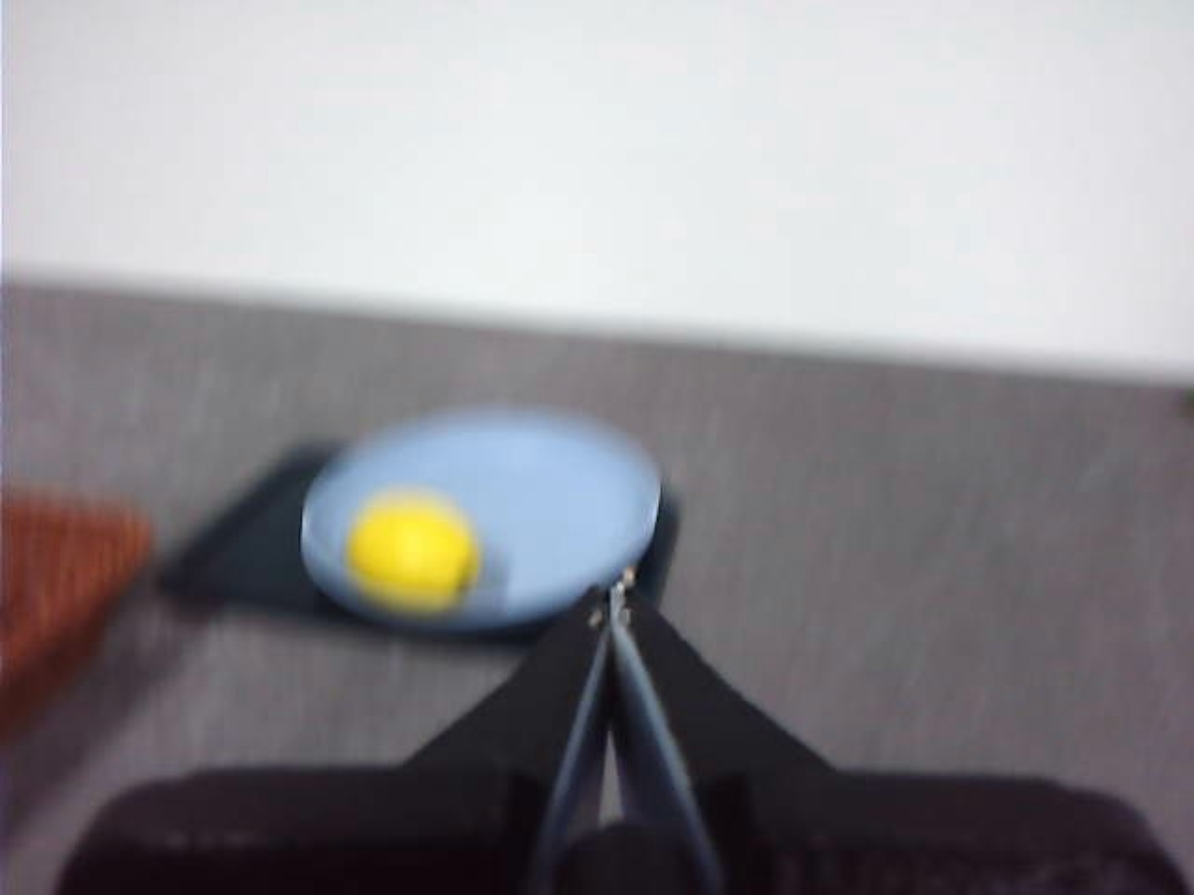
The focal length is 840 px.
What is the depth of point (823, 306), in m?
0.769
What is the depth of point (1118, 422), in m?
0.643
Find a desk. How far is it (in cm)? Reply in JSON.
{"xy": [933, 562], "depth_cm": 48.9}
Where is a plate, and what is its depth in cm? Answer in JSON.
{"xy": [543, 489], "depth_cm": 52.3}
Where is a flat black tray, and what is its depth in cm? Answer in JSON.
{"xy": [234, 549], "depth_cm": 48.0}
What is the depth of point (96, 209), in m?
0.866
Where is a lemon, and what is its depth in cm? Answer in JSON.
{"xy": [413, 549], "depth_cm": 40.7}
